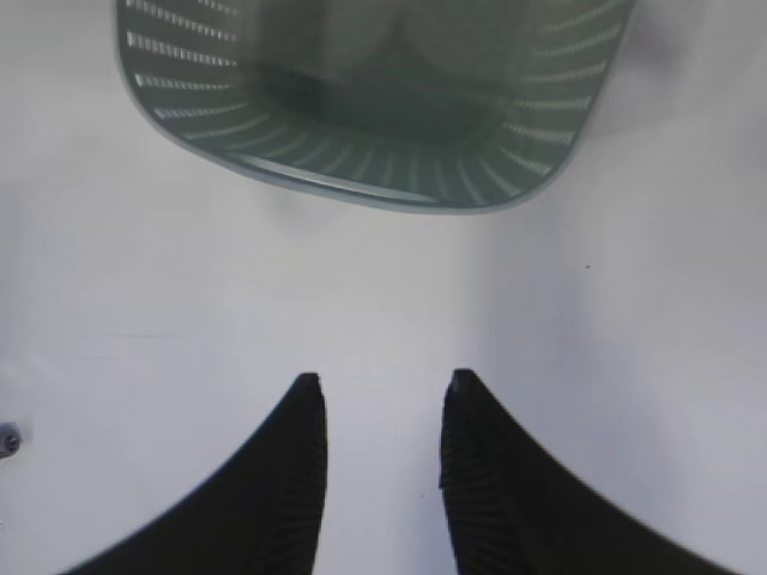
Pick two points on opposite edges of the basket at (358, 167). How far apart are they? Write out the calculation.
Physical size ~ 14.1 cm
Edges: (139, 106), (593, 106)
Size in the image = 593 - 139 = 454 px
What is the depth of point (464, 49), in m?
0.260
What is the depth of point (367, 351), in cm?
28.9
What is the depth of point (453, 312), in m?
0.283
